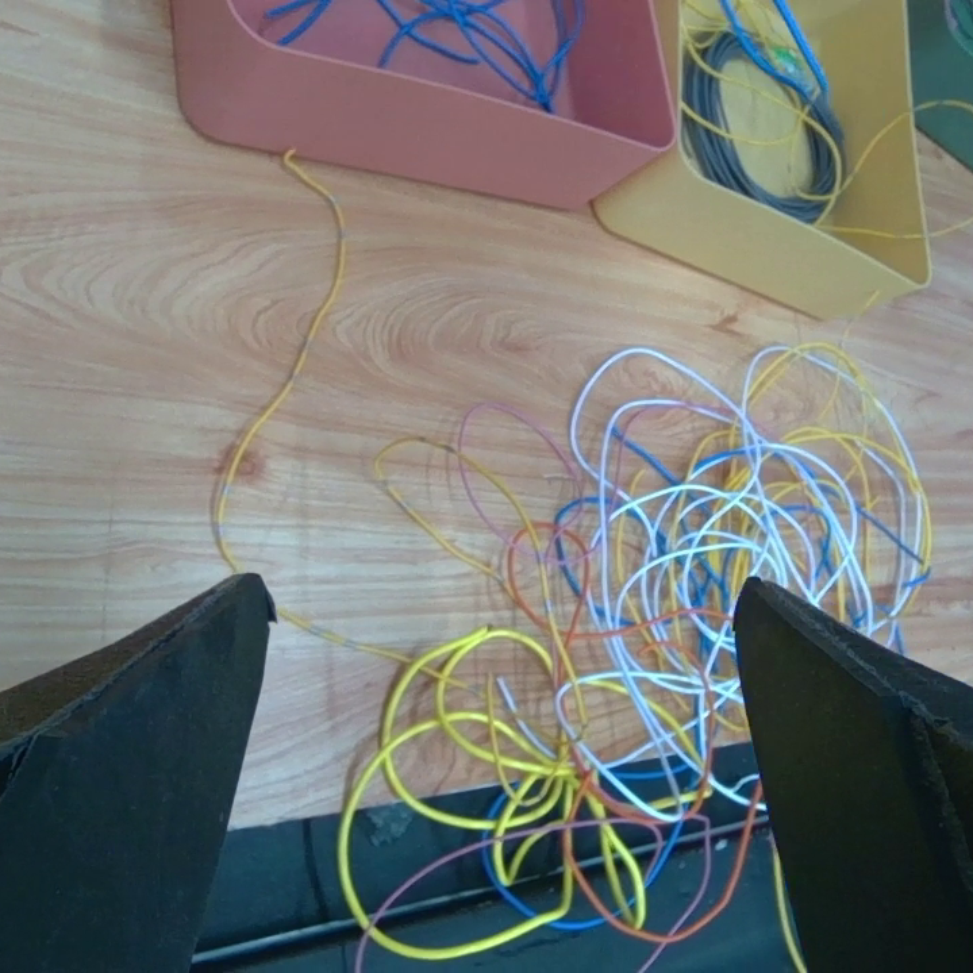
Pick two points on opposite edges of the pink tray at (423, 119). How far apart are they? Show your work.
Physical size ≈ 19.1 cm
Edge pixels: (180, 104), (672, 104)
Apparent size = 672 - 180 = 492 px
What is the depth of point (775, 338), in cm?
46.5
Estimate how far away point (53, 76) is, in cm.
27.8
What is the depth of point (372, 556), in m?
0.310
